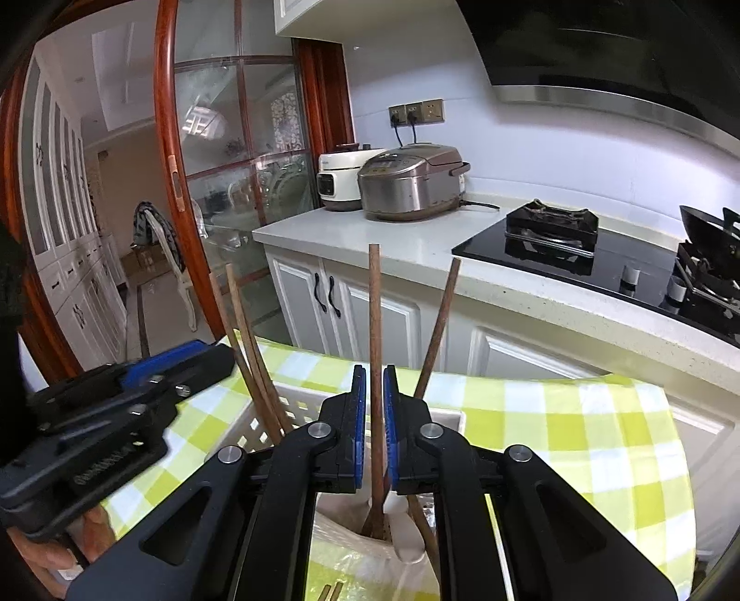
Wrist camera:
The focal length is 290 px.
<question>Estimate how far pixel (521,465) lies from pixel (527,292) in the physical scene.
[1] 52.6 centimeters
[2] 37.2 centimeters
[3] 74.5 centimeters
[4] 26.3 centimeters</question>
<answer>[2] 37.2 centimeters</answer>
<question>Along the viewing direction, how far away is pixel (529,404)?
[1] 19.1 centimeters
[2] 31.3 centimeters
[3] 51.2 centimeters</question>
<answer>[2] 31.3 centimeters</answer>
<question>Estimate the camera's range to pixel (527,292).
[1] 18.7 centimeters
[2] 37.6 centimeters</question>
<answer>[2] 37.6 centimeters</answer>
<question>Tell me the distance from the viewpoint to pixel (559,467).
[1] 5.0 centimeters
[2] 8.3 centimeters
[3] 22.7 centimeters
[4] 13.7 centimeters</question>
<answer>[3] 22.7 centimeters</answer>
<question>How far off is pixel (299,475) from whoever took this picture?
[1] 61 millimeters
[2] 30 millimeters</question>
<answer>[1] 61 millimeters</answer>
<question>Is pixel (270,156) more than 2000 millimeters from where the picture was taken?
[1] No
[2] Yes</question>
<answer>[1] No</answer>
